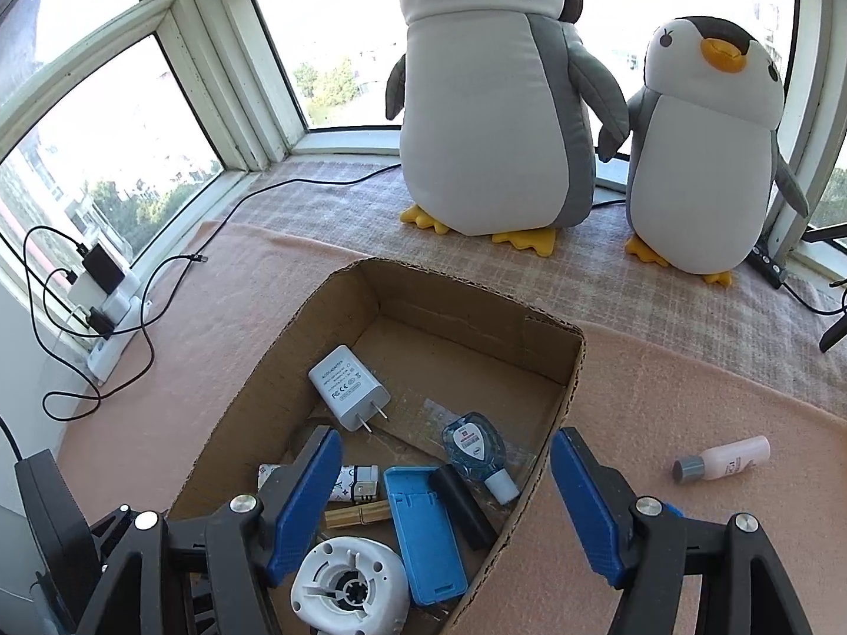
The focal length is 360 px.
The white charger plug at x=346, y=387 is the target; the vertical direction the blue case at x=423, y=534 needs to travel in the image is up.
To reach the white charger plug at x=346, y=387, the small white bottle at x=723, y=458 would have to move horizontally in the image, toward the left.
Which way the blue case at x=423, y=534 moves to reach the small white bottle at x=723, y=458, left or right in the image: right.
To reach the hand sanitizer bottle at x=476, y=446, the white charger plug at x=346, y=387 would have to move horizontally in the image, toward the right.
